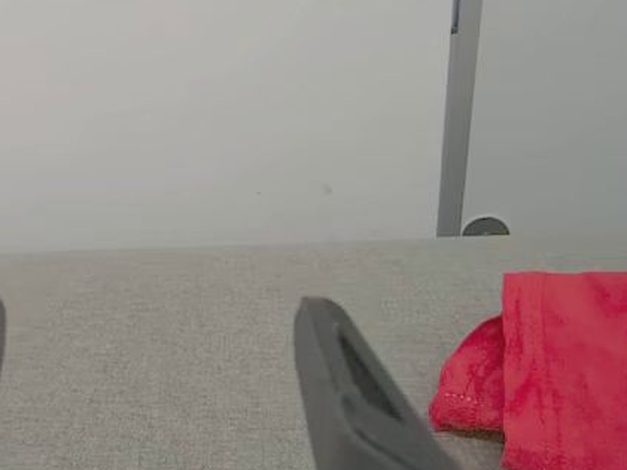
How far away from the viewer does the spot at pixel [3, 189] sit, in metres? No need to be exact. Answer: The estimated depth of the spot at pixel [3, 189] from the camera is 0.63m.
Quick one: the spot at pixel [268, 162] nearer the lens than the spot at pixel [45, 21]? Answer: No.
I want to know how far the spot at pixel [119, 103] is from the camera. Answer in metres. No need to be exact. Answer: Relative to the camera, the spot at pixel [119, 103] sits at a depth of 0.62m.
